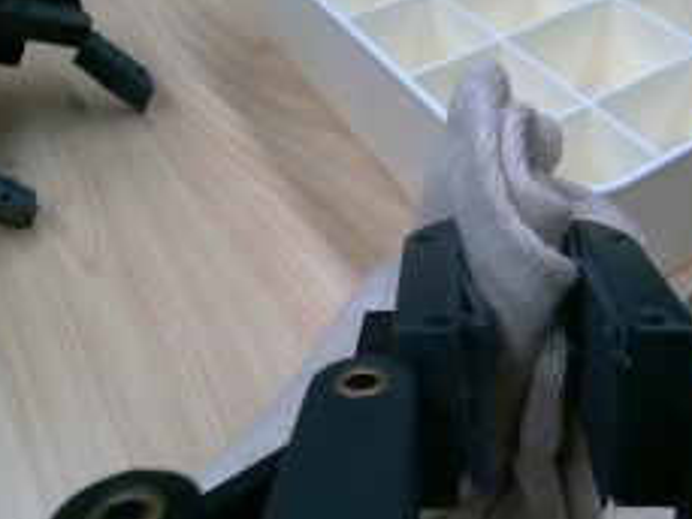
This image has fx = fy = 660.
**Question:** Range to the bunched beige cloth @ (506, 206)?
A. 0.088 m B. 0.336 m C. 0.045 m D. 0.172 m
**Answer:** A

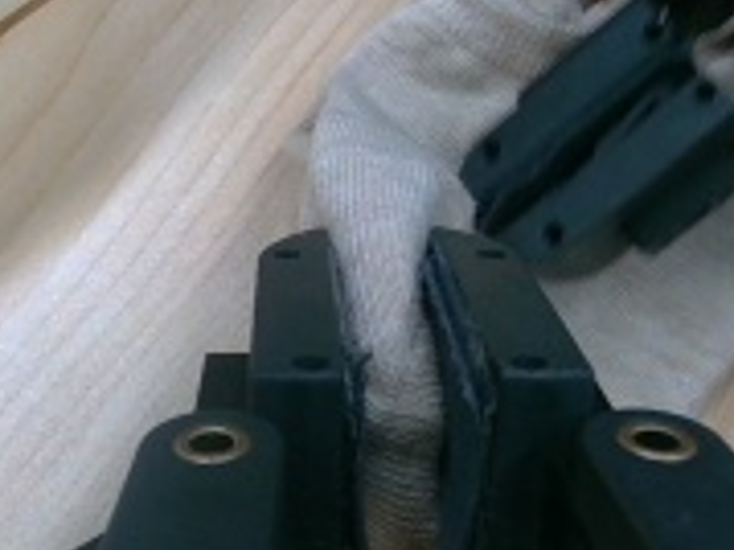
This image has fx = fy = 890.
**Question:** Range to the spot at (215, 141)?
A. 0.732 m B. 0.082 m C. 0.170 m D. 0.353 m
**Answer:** C

